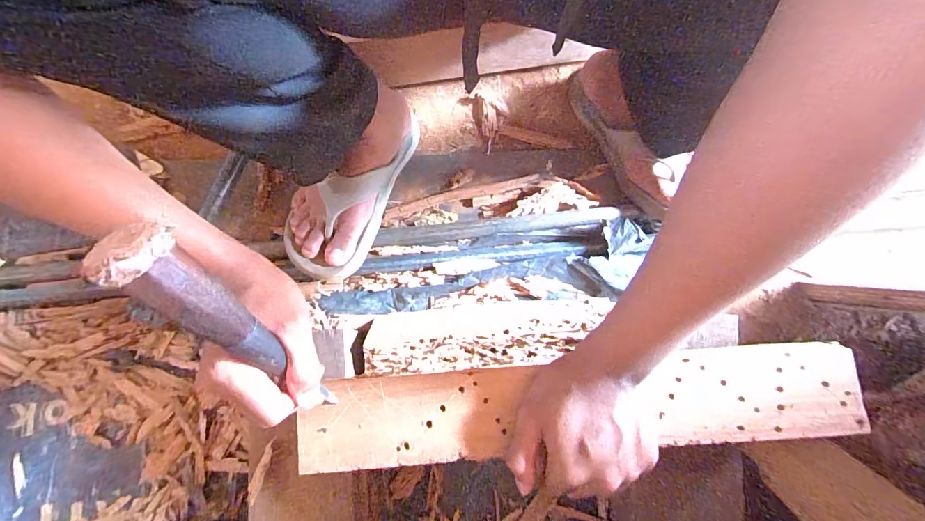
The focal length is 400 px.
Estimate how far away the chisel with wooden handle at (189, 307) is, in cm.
26.4
